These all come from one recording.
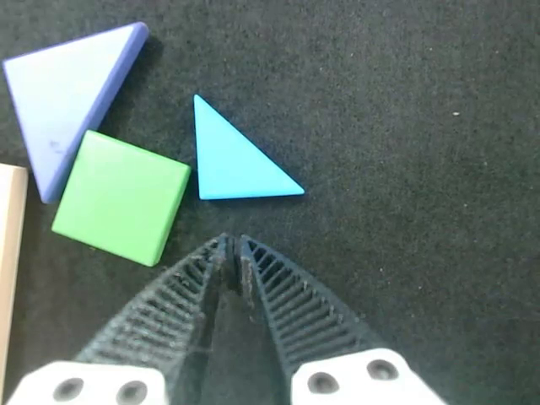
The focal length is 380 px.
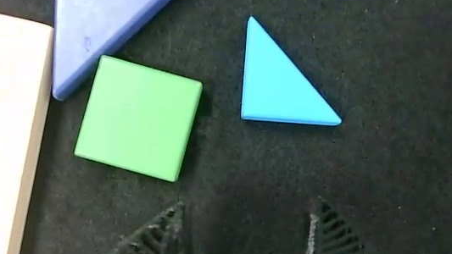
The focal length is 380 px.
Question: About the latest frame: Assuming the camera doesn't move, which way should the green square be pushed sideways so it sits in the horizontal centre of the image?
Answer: Right.

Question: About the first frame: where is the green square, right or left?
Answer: Left.

